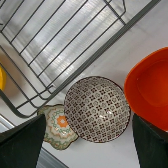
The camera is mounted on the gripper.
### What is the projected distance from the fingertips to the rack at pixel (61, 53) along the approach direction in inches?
approximately 7.9 in

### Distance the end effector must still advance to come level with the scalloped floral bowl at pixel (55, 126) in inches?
approximately 4.2 in

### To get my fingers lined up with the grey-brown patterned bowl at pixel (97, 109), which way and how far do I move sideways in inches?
right: 0.4 in

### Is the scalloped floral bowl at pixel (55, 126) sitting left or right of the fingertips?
left

